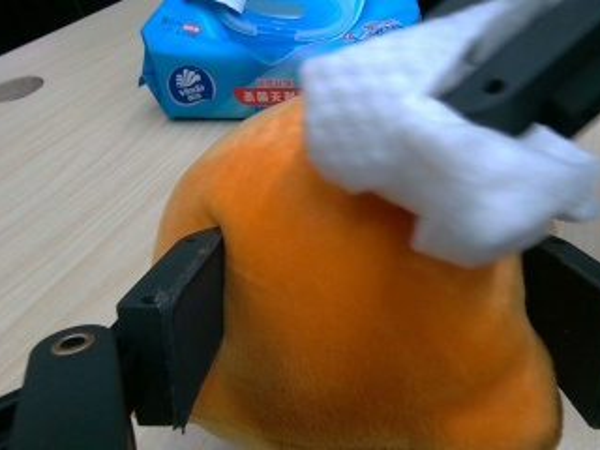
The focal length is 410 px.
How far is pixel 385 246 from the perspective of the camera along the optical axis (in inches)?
2.71

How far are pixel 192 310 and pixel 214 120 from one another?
270 mm

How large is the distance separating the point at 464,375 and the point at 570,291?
0.026 meters

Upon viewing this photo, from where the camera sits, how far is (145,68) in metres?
0.295

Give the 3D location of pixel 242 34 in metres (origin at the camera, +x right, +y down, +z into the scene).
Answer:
(-0.039, -0.132, 0.284)

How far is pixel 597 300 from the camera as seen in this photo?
0.215ft

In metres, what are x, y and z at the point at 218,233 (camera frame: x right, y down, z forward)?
(-0.016, 0.002, 0.084)

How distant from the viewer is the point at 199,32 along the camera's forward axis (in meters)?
0.288

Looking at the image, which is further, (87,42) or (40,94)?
(87,42)

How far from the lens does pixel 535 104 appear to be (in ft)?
0.189

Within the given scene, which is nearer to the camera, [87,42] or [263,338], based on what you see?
[263,338]

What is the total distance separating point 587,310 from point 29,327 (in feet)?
0.749

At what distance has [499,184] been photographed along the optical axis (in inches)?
1.91

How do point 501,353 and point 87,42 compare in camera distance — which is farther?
point 87,42

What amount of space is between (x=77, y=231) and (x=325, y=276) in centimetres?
22.0

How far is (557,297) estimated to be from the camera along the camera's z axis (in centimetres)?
7.5

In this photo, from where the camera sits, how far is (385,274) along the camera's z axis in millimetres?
69

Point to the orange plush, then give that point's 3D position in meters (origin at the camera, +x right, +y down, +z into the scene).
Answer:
[347,319], at (0.009, 0.017, 0.073)
